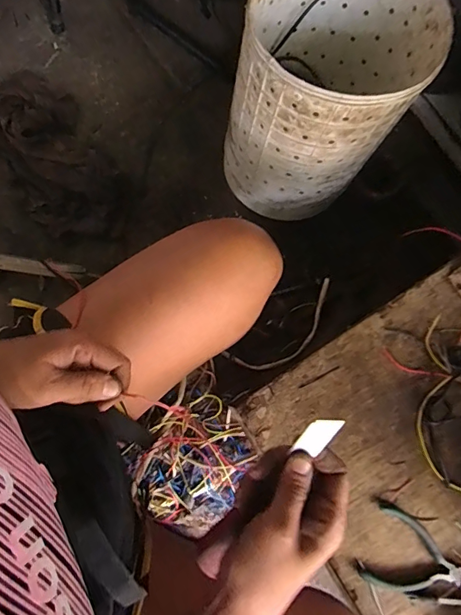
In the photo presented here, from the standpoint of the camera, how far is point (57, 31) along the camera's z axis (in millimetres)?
874

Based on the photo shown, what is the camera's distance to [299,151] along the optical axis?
587 millimetres

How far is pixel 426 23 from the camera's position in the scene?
1.851ft

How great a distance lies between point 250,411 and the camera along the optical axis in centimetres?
48.4

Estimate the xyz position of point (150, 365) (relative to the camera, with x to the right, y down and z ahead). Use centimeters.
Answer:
(-9.4, 6.2, 47.2)

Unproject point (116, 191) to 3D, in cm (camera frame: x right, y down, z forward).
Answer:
(-23.1, -23.4, 79.2)

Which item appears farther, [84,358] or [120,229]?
[120,229]

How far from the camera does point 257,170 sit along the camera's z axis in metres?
0.679

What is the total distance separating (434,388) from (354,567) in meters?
0.205

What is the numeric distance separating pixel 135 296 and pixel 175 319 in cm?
5.5

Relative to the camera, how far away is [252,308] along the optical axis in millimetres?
497

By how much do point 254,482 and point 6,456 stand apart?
0.178 m

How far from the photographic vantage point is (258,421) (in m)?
0.484

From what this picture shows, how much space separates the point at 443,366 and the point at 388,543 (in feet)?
0.649

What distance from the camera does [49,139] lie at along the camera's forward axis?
791 mm

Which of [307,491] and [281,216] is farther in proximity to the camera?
[281,216]

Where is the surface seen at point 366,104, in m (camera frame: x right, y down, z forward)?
(0.156, -0.242, 0.488)

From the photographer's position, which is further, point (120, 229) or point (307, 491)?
point (120, 229)

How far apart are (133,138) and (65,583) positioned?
817 mm

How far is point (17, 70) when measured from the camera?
0.845 metres

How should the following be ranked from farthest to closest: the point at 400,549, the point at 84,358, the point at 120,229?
the point at 120,229 → the point at 400,549 → the point at 84,358

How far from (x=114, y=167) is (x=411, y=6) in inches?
21.54

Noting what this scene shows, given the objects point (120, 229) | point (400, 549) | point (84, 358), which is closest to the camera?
point (84, 358)
